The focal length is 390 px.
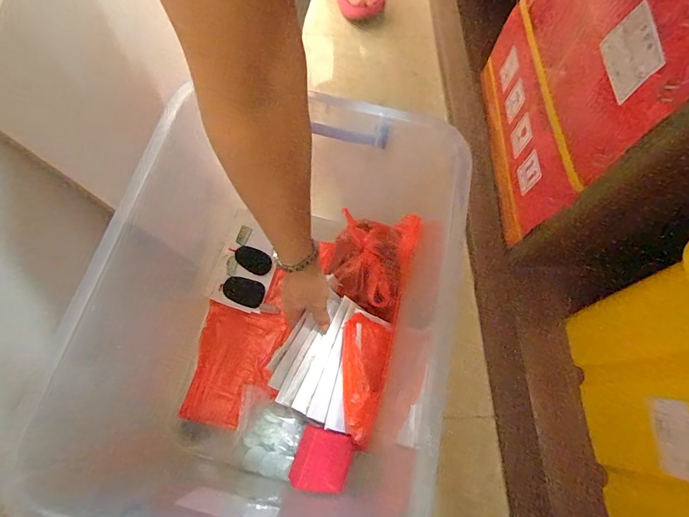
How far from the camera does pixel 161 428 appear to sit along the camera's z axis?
509mm

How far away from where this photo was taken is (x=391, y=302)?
0.538 m

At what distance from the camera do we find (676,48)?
28.6 cm

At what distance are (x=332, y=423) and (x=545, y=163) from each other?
1.353 ft

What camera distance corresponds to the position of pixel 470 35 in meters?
0.669

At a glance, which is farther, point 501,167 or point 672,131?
point 501,167

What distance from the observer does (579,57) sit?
38.9 centimetres

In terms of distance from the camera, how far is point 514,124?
0.534m

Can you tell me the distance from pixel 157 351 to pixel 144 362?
0.021 meters

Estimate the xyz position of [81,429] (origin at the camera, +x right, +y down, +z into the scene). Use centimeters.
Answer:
(-31.1, 20.3, 45.6)

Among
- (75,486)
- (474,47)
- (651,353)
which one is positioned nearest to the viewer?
(651,353)

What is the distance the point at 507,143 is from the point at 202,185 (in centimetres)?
46.3

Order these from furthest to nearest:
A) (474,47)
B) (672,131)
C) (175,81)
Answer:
(474,47), (175,81), (672,131)

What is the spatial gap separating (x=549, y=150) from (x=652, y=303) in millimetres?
196

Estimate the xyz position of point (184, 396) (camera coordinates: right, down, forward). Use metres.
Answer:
(-0.222, 0.191, 0.535)

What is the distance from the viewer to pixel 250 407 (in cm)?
53.7

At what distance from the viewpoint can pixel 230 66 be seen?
249 mm

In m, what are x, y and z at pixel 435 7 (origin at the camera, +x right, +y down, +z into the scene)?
(0.201, -0.556, 0.856)

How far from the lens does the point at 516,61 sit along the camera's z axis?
528 mm

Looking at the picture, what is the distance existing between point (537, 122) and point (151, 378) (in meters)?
0.597

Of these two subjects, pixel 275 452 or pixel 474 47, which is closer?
pixel 275 452

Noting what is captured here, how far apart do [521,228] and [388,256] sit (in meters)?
0.180

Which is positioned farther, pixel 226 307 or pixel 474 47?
pixel 474 47
